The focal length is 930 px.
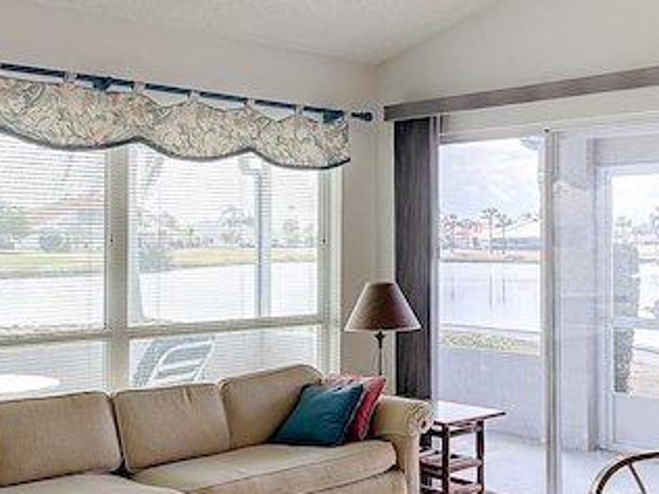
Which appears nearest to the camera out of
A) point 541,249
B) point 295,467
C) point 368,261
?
point 295,467

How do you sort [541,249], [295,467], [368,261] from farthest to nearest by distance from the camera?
[368,261] > [541,249] > [295,467]

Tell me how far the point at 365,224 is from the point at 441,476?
1742mm

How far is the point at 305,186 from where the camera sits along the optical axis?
5761 millimetres

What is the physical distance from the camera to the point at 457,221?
5.54m

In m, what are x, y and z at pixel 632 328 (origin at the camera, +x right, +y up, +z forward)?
(1.54, -0.41, 4.66)

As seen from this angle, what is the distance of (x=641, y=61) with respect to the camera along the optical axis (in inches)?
179

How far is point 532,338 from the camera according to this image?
5.14m

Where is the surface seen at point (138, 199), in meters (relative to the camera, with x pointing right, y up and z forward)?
(-1.00, 0.25, 4.98)

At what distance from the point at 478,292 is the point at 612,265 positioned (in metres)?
0.91

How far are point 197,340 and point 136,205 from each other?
33.2 inches

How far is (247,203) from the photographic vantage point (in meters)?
5.47

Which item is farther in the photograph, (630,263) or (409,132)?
(409,132)

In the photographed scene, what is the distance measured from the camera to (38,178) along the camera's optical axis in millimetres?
4625

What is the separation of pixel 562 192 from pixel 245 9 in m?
1.96

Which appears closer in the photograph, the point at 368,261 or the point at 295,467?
the point at 295,467

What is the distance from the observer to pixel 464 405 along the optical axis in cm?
545

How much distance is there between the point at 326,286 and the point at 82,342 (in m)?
1.65

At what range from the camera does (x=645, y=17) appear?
4.53 metres

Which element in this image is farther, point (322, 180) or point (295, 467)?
point (322, 180)

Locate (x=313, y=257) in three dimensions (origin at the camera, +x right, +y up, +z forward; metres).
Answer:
(-0.09, -0.06, 5.82)

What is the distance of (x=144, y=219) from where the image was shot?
5016 mm

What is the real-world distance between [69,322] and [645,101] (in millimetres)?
3045
